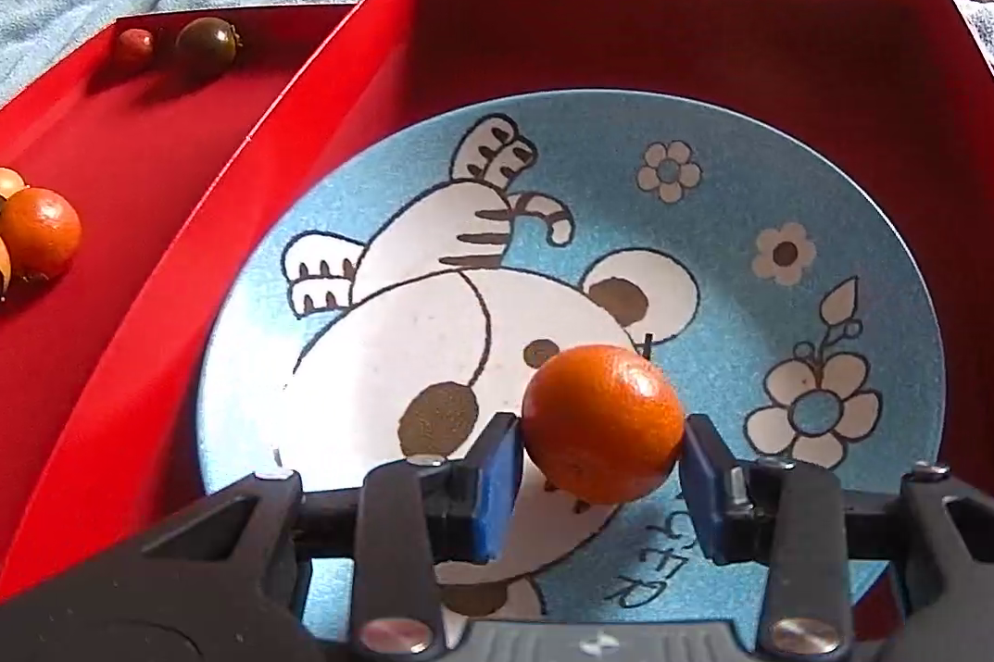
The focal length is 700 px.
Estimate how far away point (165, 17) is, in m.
0.36
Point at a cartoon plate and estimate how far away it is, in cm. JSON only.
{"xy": [493, 237], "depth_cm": 23.6}
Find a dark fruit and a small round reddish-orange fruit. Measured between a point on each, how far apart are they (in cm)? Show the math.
Dark fruit: pixel (210, 41), depth ~ 33.9 cm
Small round reddish-orange fruit: pixel (601, 413), depth ~ 13.0 cm
Difference across the image ~ 27.6 cm
Depth difference = 33.9 - 13.0 = 20.9 cm
Total distance = sqrt(difference across the image**2 + depth difference**2) = sqrt(27.6**2 + 20.9**2) = 34.6 cm
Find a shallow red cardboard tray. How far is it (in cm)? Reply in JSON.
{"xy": [30, 433], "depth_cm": 17.2}
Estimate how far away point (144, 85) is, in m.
0.35
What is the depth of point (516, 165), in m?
0.24
